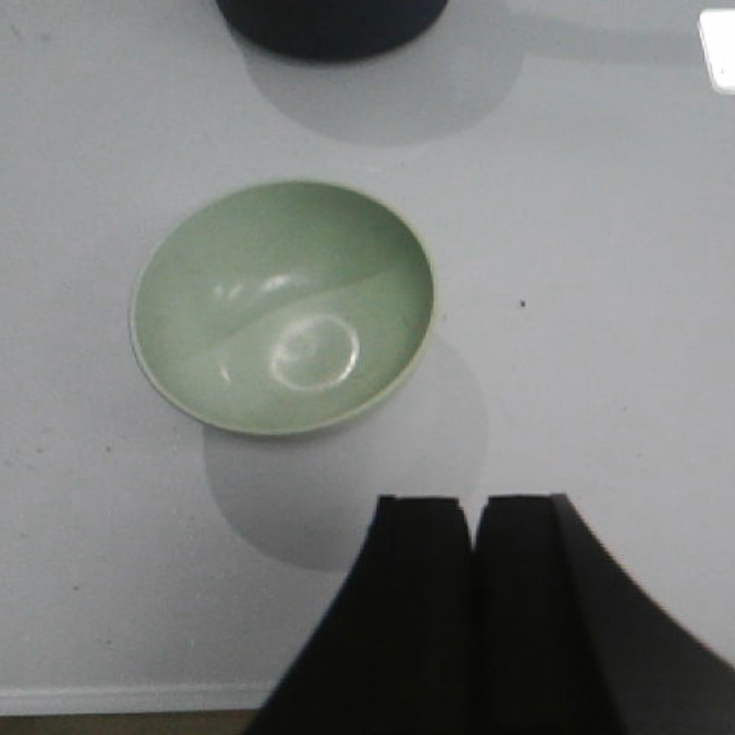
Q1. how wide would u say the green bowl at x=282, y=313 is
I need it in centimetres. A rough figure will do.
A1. Just about 13 cm.

